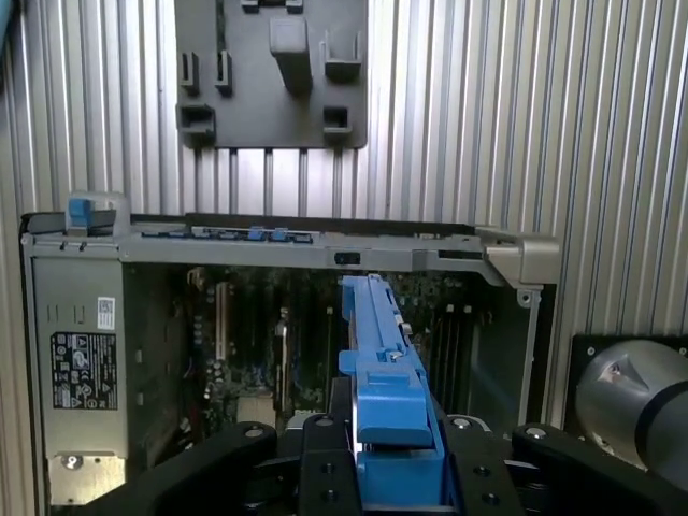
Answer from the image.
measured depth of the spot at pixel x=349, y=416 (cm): 12.2
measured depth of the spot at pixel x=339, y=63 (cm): 42.7
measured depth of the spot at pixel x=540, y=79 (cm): 48.2
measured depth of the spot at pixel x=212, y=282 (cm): 47.3
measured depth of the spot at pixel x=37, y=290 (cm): 31.9
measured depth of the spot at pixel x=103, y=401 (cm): 33.8
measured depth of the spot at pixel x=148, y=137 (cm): 46.2
